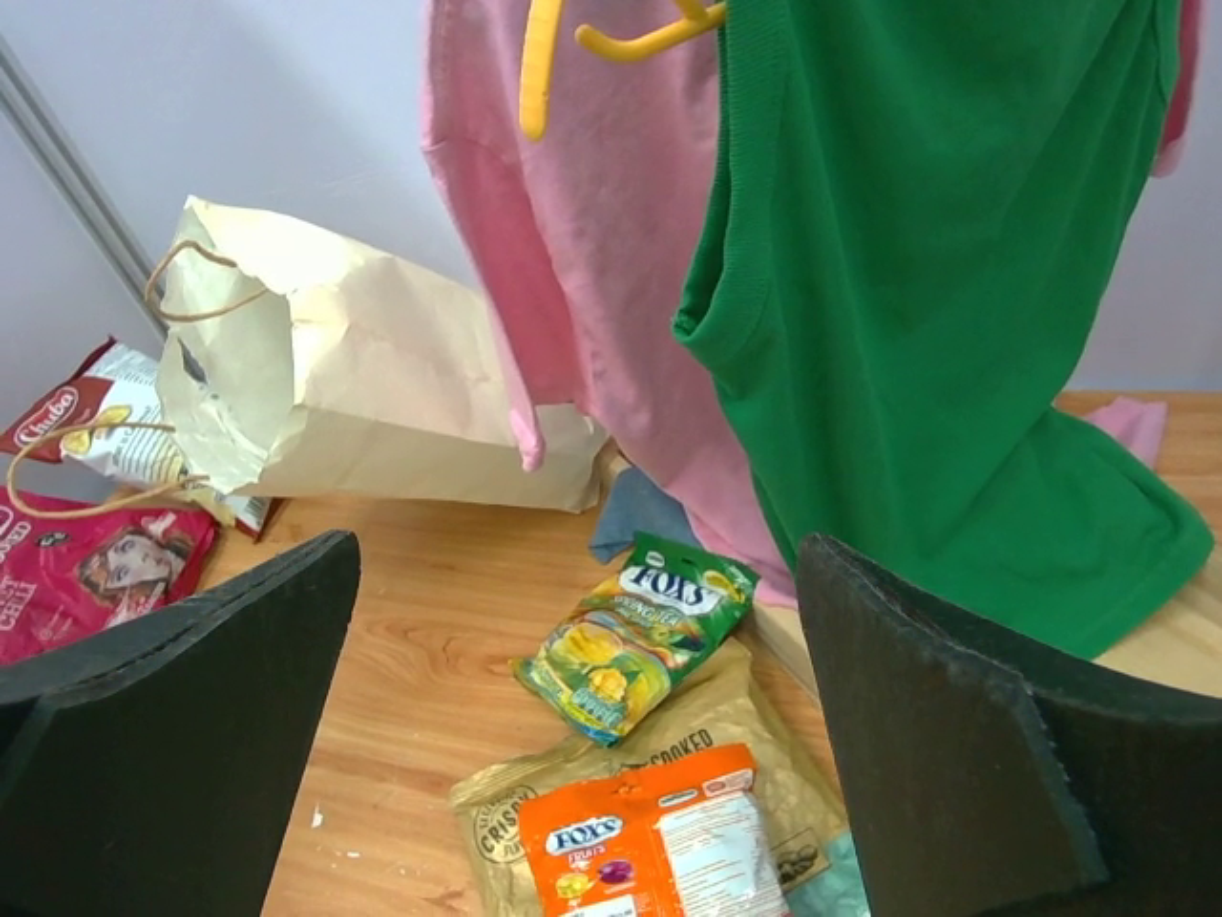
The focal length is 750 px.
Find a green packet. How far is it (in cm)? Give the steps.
Position in the image: (638, 635)
Edge pixels: (559, 711), (713, 555)
Size in pixels = √((713 − 559)² + (711 − 555)²) = 219 px
Actual size ≈ 15.0 cm
Distance = focal length × actual size ÷ size in pixels = 750 × 15.0 ÷ 219 = 51.4 cm
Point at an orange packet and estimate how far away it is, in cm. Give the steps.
Position in the image: (652, 841)
Edge pixels: (536, 881), (763, 829)
Size in pixels = √((763 − 536)² + (881 − 829)²) = 233 px
Actual size ≈ 12.3 cm
Distance = focal length × actual size ÷ size in pixels = 750 × 12.3 ÷ 233 = 39.6 cm
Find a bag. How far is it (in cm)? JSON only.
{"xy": [329, 367], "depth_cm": 43.5}
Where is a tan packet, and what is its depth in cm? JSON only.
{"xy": [718, 707], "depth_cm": 45.2}
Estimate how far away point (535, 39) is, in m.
0.219
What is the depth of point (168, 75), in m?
0.716
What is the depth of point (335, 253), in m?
0.520
